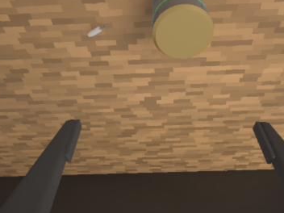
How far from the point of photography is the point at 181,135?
58.7 cm

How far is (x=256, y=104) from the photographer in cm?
48.9

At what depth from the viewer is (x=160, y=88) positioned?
1.524ft

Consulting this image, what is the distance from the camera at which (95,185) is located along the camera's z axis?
0.730m

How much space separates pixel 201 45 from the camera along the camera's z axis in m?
0.259

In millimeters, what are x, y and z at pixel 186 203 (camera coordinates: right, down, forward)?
(129, 270, 668)

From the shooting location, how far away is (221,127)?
55.4cm

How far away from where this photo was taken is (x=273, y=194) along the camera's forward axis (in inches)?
25.85

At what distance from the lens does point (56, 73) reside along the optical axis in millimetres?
445

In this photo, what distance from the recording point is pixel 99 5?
33.5cm

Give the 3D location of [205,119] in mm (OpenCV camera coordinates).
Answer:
(155, 28, 533)
